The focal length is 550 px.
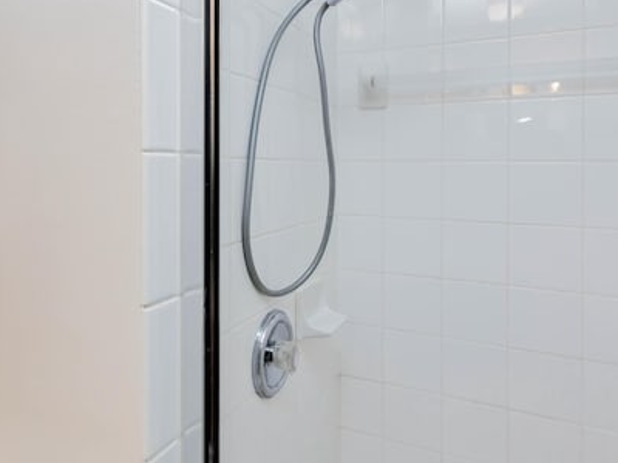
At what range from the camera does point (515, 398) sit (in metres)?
1.37

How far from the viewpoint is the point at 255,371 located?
1048 mm

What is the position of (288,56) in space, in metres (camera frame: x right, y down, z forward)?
(-0.05, -0.37, 1.17)

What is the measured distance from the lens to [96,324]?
2.20 ft

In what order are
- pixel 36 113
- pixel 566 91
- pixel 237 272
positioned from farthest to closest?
pixel 566 91
pixel 237 272
pixel 36 113

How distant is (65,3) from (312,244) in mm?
813

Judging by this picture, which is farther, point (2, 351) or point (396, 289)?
point (396, 289)

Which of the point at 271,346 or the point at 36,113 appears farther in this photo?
the point at 271,346

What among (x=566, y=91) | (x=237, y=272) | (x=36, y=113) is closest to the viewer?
(x=36, y=113)

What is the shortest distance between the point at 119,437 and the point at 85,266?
0.72ft

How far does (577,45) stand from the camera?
1.26 metres

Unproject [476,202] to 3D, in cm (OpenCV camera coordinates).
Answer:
(39, -7, 137)

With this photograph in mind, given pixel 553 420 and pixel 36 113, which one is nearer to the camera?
pixel 36 113

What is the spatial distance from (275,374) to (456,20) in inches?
36.4

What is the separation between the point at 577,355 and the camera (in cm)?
132

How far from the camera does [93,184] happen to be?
66cm

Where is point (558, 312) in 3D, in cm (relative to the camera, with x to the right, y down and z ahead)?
(56, 18, 132)

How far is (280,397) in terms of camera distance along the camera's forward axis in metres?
1.17

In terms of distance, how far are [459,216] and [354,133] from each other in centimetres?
34

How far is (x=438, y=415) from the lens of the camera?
56.8 inches

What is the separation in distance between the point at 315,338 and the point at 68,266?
29.7 inches

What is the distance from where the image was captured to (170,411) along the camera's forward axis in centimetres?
70

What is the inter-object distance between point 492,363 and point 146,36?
113 centimetres
